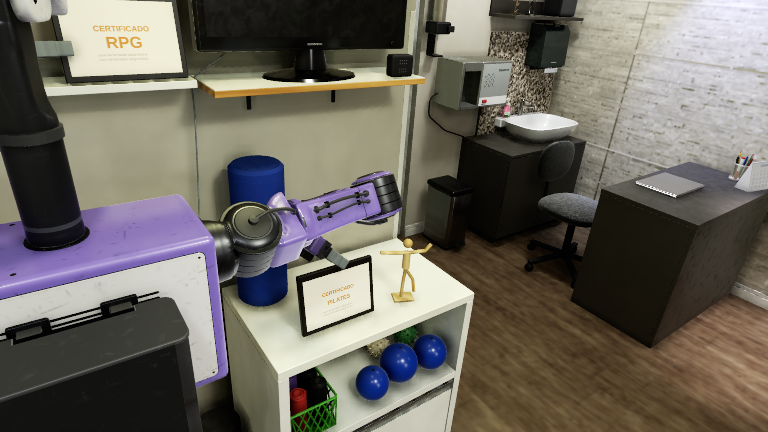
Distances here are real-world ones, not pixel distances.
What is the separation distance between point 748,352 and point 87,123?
316.5 centimetres

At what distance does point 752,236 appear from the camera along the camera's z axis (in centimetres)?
283.7

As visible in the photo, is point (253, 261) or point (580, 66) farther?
point (580, 66)

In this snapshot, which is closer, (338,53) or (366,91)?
(338,53)

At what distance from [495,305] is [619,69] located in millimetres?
1960

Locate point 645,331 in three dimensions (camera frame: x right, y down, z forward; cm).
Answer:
(139.3, 61.5, 252.1)

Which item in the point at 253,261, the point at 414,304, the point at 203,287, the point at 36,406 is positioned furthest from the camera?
the point at 414,304

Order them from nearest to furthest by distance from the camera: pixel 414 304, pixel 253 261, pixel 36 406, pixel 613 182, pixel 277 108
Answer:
pixel 36 406 < pixel 253 261 < pixel 277 108 < pixel 414 304 < pixel 613 182

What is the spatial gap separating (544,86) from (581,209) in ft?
4.078

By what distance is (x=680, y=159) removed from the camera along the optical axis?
316.1 cm

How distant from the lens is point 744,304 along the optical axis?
2960 millimetres

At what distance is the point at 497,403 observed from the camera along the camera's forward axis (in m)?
2.118

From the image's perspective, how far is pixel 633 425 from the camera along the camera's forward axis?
2.055 meters

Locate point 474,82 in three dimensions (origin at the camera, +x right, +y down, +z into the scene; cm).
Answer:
(58.0, -85.5, 303.1)

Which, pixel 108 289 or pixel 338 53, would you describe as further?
pixel 338 53

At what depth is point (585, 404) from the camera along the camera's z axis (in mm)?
2145

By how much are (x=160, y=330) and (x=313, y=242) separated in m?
0.688

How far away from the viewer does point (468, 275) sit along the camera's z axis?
306.5 centimetres

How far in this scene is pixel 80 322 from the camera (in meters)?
0.531

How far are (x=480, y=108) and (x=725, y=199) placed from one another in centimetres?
159.4

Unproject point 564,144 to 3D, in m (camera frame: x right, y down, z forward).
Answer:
(1.162, -0.460, 3.046)

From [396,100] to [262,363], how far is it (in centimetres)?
94.0

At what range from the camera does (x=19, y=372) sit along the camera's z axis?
455 millimetres
